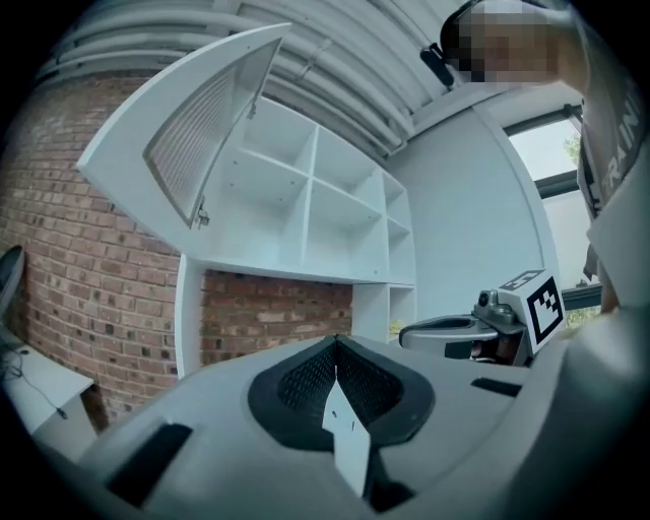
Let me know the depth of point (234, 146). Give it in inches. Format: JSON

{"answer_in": 13.1}

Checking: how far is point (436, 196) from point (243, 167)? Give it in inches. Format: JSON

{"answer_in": 51.2}

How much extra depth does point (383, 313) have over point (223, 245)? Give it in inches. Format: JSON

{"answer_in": 5.7}

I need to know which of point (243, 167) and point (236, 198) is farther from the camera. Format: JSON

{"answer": "point (236, 198)"}

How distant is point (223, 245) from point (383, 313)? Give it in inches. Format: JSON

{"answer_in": 27.8}

